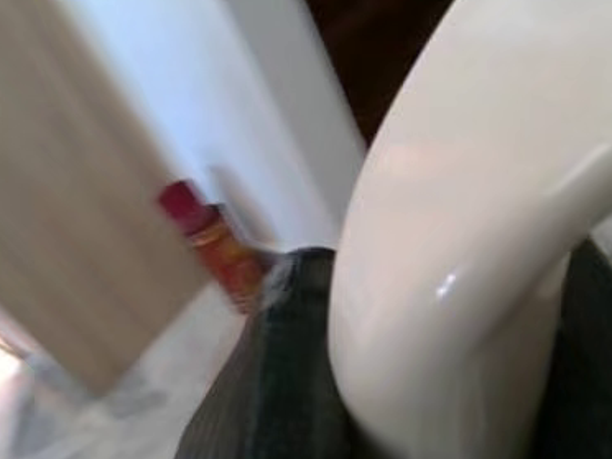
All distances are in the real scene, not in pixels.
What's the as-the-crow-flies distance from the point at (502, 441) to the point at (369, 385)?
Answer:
0.6 inches
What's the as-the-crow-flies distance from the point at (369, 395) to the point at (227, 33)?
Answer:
39.6 inches
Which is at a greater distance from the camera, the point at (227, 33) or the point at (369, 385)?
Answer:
the point at (227, 33)
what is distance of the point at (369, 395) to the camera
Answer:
2.4 inches
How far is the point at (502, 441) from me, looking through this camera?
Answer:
2.4 inches
